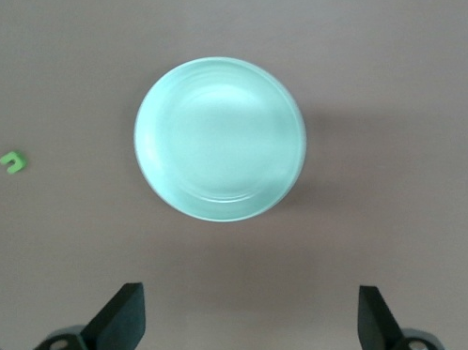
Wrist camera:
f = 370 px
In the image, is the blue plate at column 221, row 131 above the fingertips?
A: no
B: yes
B: yes
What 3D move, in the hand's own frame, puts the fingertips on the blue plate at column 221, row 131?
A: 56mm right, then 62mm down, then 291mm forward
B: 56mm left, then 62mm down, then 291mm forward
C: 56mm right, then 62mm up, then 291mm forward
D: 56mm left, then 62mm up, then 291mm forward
D: 56mm left, then 62mm up, then 291mm forward
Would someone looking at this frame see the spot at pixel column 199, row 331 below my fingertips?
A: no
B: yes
B: yes
